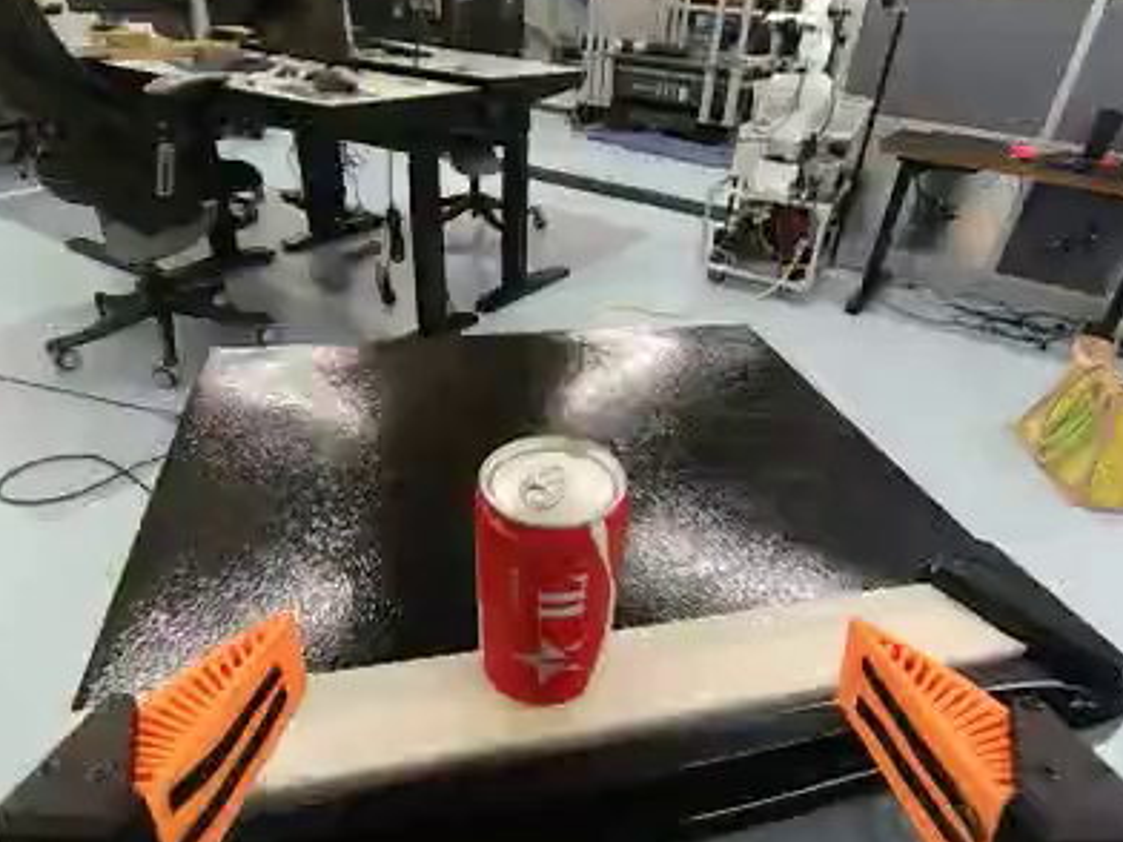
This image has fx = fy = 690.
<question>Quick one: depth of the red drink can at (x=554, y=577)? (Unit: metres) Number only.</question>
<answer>0.245</answer>
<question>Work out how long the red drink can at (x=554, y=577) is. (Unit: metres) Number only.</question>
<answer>0.111</answer>
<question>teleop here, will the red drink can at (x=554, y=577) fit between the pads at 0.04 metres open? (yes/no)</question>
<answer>No</answer>
